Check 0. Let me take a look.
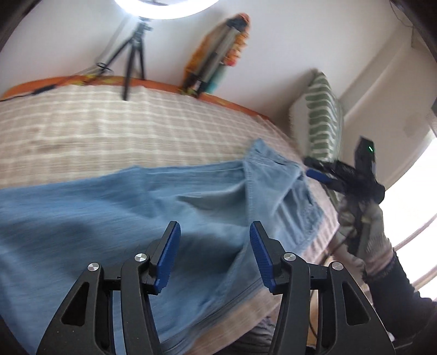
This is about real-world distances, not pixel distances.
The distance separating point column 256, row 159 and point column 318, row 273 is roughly 37 centimetres.
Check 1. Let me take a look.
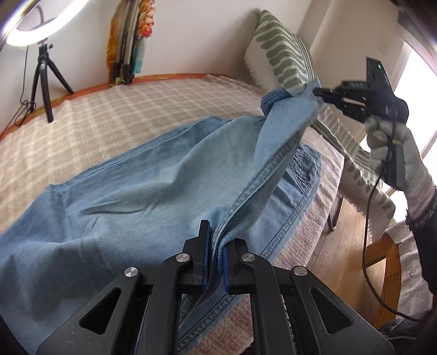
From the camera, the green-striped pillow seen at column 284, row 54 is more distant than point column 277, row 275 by 47 centimetres.
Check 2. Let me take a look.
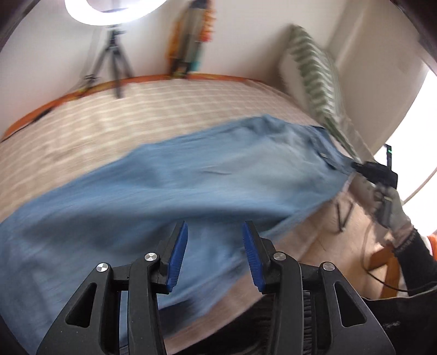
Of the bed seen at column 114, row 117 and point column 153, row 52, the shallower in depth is the bed seen at column 114, row 117.
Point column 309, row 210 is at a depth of 27 centimetres.
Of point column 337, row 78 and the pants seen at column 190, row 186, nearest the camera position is the pants seen at column 190, row 186.
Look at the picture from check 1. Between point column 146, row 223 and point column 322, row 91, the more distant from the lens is point column 322, row 91.
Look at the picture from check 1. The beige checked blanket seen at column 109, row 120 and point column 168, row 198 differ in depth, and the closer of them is point column 168, row 198.
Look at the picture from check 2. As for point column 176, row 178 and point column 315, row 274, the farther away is point column 176, row 178.
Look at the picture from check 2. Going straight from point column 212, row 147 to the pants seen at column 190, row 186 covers 11 centimetres.
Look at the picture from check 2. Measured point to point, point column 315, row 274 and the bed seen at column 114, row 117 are 41 centimetres apart.
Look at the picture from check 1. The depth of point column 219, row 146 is 25 centimetres.
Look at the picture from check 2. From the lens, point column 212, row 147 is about 31 centimetres away.
